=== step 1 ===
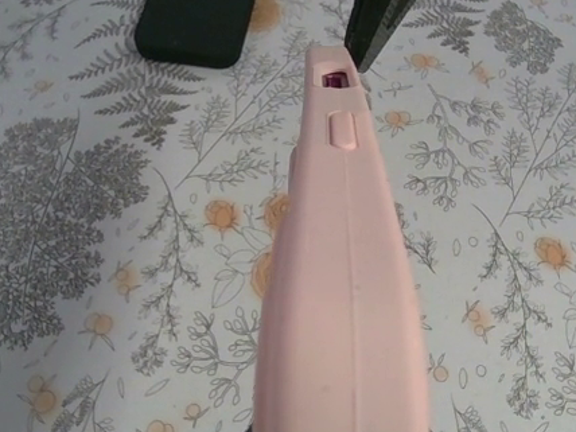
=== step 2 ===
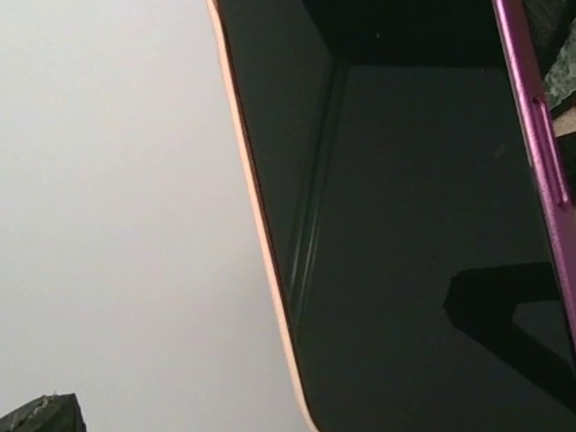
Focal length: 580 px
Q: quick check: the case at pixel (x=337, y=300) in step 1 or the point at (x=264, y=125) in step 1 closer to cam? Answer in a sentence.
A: Weighing the case at pixel (x=337, y=300) in step 1 against the point at (x=264, y=125) in step 1 for camera distance, the nearer is the case at pixel (x=337, y=300) in step 1.
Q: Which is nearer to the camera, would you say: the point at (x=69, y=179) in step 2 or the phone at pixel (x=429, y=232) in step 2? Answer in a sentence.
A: Looking at the point at (x=69, y=179) in step 2 and the phone at pixel (x=429, y=232) in step 2, the camera sits closer to the phone at pixel (x=429, y=232) in step 2.
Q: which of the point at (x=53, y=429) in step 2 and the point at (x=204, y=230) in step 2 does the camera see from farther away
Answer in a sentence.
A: Comparing how far the point at (x=53, y=429) in step 2 and the point at (x=204, y=230) in step 2 are from the camera, the farther is the point at (x=204, y=230) in step 2.
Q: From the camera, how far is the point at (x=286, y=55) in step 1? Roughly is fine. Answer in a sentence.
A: The point at (x=286, y=55) in step 1 appears at a camera distance of 17 in.
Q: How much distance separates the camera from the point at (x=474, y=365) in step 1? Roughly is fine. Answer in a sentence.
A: The point at (x=474, y=365) in step 1 sits 12 in from the camera.
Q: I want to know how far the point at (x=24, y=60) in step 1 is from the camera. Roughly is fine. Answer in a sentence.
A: The point at (x=24, y=60) in step 1 appears at a camera distance of 17 in.
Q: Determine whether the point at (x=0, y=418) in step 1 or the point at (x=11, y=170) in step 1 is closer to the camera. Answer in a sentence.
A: Between the point at (x=0, y=418) in step 1 and the point at (x=11, y=170) in step 1, the one more in the foreground is the point at (x=0, y=418) in step 1.
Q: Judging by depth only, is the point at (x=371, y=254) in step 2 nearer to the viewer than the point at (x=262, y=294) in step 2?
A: yes
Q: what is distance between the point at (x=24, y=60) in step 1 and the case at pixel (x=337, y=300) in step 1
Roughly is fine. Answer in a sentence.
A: The Euclidean distance from the point at (x=24, y=60) in step 1 to the case at pixel (x=337, y=300) in step 1 measures 17 in.
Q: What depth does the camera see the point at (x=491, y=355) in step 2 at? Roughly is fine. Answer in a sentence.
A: The point at (x=491, y=355) in step 2 lies at roughly 4 in from the camera.
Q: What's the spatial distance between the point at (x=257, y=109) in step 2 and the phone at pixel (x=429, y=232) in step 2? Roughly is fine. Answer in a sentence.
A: The estimated distance from the phone at pixel (x=429, y=232) in step 2 to the point at (x=257, y=109) in step 2 is 2 in.
